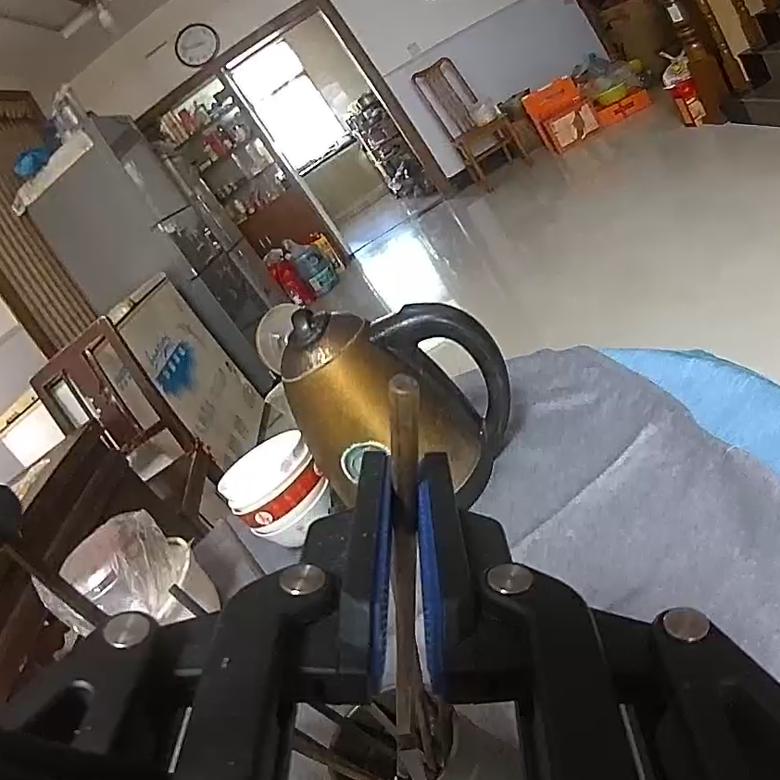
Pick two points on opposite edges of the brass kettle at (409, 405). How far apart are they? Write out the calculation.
Real span ≈ 20.7 cm
Edges: (289, 405), (509, 405)
Span in the image = 509 − 289 = 220 px
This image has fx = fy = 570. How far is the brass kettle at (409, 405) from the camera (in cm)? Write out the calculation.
Distance = focal length × real span ÷ span in the image = 570 × 20.7 ÷ 220 = 53.6 cm
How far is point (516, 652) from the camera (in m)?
0.069
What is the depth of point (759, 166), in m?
2.001
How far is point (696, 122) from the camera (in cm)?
279.1
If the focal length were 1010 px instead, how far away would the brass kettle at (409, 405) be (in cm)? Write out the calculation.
Distance = focal length × real span ÷ span in the image = 1010 × 20.7 ÷ 220 = 95.0 cm
